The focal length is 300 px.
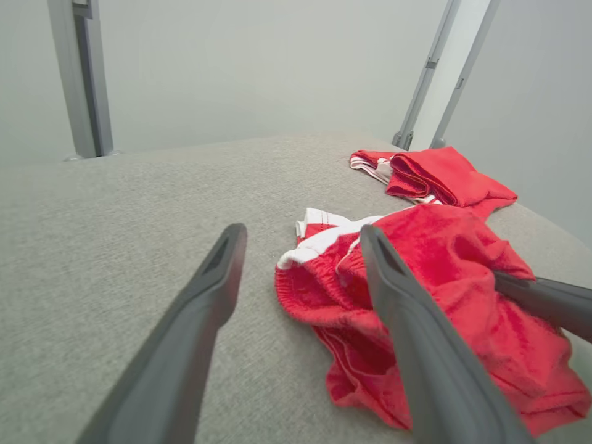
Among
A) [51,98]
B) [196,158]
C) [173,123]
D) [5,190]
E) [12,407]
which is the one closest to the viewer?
[12,407]

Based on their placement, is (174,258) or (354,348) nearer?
(354,348)

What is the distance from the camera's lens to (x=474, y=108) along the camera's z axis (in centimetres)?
98.7

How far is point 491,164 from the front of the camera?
984mm

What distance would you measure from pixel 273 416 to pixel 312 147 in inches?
13.86

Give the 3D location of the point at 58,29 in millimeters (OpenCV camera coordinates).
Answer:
(-362, -295, 455)

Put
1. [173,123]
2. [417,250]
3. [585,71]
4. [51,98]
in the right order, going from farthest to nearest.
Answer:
[585,71] → [173,123] → [51,98] → [417,250]

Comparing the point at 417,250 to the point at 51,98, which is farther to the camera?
the point at 51,98

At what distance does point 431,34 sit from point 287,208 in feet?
3.399

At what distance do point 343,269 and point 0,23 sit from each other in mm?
586

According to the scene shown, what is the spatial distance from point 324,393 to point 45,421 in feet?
0.388

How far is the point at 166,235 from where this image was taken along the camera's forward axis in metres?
0.223

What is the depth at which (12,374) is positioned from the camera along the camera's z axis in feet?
0.443

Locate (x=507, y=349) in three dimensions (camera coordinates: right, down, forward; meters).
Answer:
(0.111, 0.067, 0.152)

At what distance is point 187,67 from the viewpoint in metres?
0.598

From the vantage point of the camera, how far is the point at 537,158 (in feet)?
2.841

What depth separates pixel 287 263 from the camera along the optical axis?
7.19 inches

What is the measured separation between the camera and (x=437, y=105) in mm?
1063

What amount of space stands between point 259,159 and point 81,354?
265mm

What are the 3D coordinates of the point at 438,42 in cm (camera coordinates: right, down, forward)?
(48.2, -61.0, 97.6)

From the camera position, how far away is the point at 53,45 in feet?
1.512

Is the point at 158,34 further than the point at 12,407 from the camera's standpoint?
Yes

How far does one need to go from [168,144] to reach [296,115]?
1.115ft
